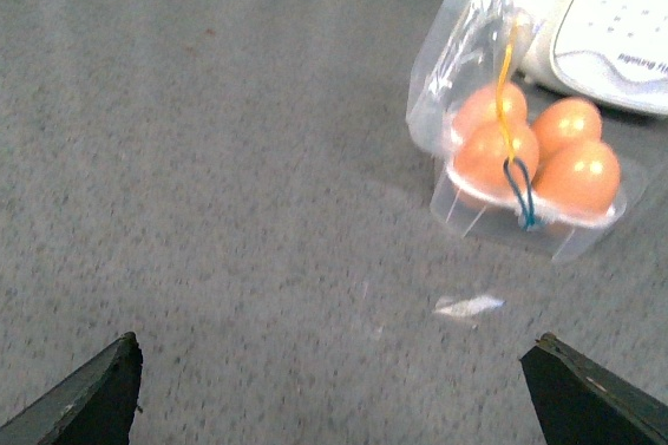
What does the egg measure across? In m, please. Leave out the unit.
0.039

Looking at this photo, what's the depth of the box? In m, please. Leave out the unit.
0.260

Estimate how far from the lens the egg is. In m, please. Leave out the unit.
0.244

